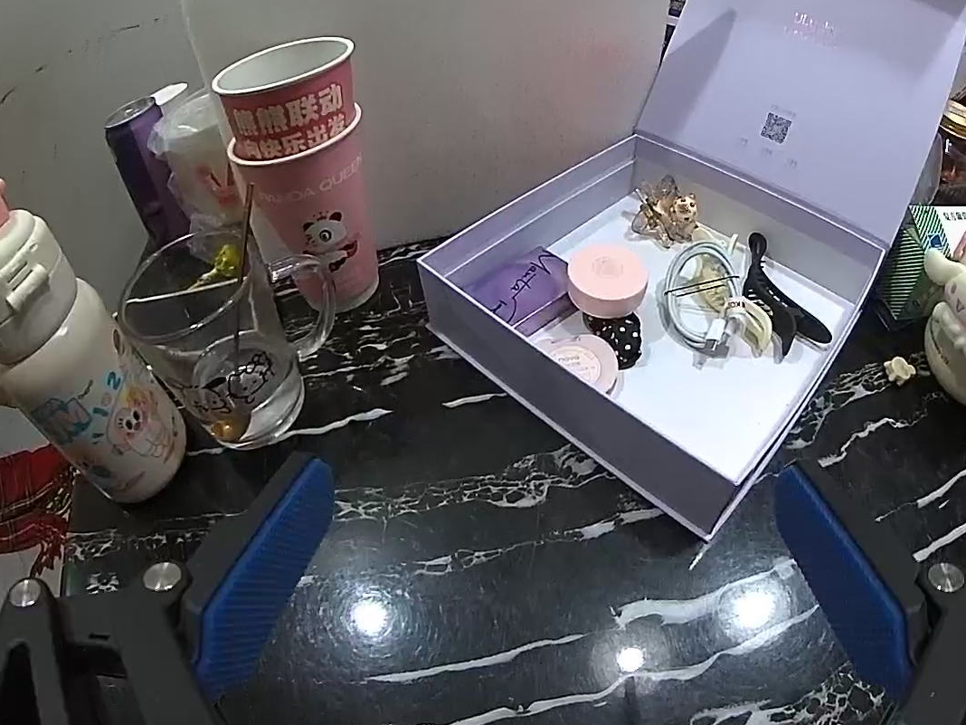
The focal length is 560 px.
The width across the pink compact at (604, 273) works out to 48 mm.
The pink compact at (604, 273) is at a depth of 337 mm.
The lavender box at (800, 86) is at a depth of 353 mm.
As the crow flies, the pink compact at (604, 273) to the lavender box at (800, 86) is 205 mm.
